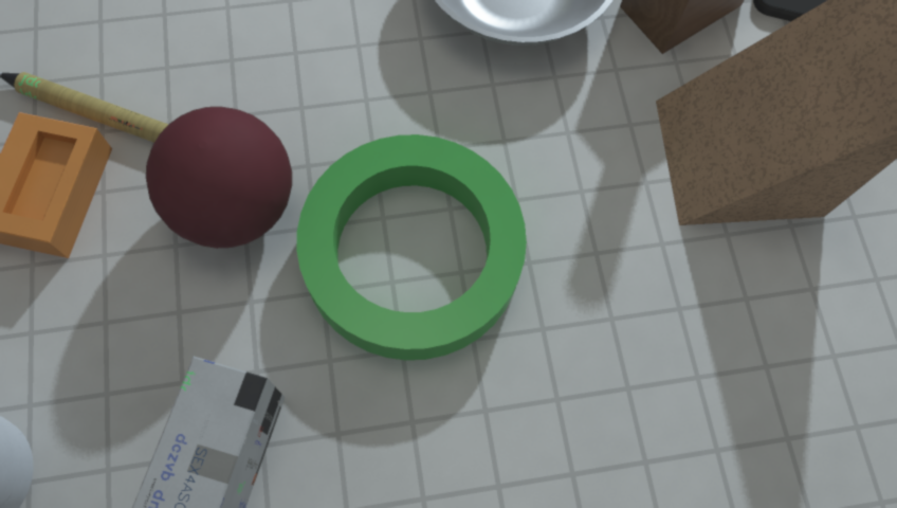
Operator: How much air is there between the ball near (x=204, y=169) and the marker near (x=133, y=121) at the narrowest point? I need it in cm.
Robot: 1.4 cm
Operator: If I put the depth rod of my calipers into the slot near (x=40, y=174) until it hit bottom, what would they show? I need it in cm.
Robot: 0.7 cm
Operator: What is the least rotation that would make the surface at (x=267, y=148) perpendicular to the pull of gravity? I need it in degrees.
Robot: 51 deg
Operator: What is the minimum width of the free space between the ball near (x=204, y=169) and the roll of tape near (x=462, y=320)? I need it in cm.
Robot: 0.7 cm
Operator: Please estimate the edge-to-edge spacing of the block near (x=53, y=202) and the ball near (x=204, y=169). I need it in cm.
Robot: 4.0 cm
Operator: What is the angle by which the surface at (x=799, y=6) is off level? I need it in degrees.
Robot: 1 deg
